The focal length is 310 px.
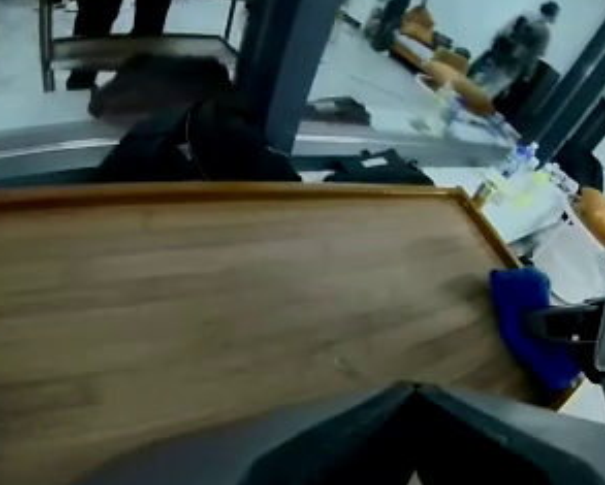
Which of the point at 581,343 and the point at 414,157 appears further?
the point at 414,157

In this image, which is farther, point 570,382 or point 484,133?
point 484,133

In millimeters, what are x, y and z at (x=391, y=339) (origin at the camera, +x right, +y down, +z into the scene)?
(69, 81, 242)

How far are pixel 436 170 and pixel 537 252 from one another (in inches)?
34.65

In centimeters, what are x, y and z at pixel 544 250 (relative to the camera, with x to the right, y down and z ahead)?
(127.1, 5.4, 132.3)

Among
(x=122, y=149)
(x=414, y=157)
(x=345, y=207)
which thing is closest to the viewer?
(x=345, y=207)

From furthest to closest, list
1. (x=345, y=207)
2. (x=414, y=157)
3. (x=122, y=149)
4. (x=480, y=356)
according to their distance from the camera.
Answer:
(x=414, y=157) → (x=122, y=149) → (x=345, y=207) → (x=480, y=356)

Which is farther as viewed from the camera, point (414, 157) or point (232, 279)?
point (414, 157)

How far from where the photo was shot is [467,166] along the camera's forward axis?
1.16m

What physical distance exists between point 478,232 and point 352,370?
26.0 cm

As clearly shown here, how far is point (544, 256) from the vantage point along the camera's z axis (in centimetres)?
132.7

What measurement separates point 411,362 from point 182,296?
0.18 meters

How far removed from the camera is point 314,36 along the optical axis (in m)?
0.50

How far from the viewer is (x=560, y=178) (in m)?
1.43

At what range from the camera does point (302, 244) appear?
281 millimetres

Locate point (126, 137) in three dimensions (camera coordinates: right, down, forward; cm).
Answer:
(-32.1, -18.1, 54.8)

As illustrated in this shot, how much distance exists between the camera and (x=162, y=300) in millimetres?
222

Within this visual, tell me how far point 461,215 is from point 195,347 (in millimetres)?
338

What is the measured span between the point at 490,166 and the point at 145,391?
4.809 feet

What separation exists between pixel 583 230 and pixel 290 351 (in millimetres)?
1640

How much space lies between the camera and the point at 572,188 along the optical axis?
136.5cm

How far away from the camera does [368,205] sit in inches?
13.14

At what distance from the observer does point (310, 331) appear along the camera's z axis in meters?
0.23
